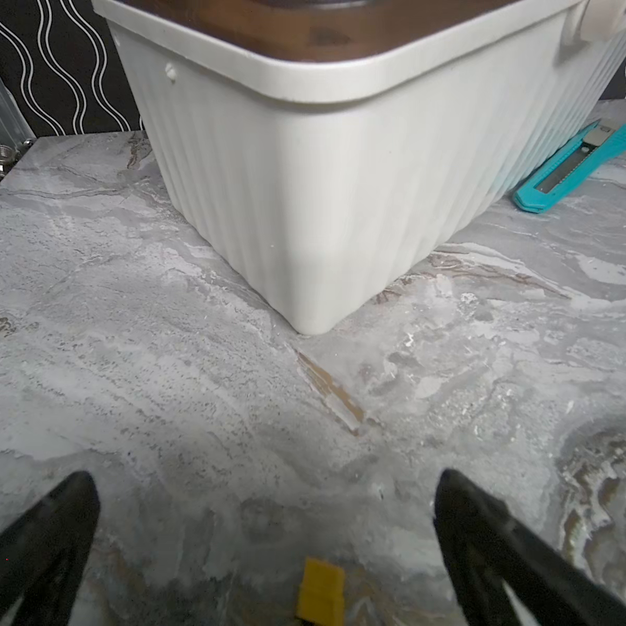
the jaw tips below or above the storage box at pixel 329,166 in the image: below
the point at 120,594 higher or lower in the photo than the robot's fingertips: lower
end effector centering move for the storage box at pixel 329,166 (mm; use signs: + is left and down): [-20, -72]
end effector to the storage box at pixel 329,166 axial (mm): 57
